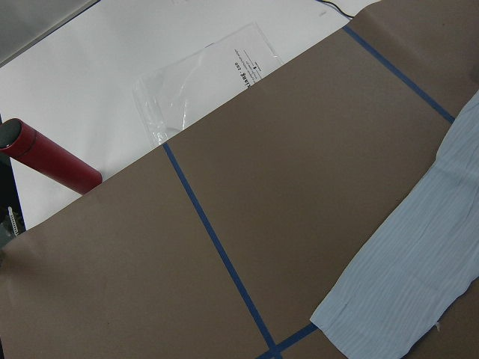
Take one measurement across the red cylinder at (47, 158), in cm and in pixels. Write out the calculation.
Physical size ≈ 6.1 cm
Opposite edges: (40, 172), (56, 143)
Apparent size = √((56 − 40)² + (172 − 143)²) = 33 px
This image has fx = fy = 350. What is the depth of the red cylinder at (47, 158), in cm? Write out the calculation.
Depth = focal length × physical size / apparent size = 350 × 6.1 / 33 = 64.7 cm
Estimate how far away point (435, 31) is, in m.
0.591
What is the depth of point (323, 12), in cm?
81.0
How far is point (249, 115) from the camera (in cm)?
62.5
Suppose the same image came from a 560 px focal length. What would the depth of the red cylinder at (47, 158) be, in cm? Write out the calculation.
Depth = focal length × physical size / apparent size = 560 × 6.1 / 33 = 103.5 cm
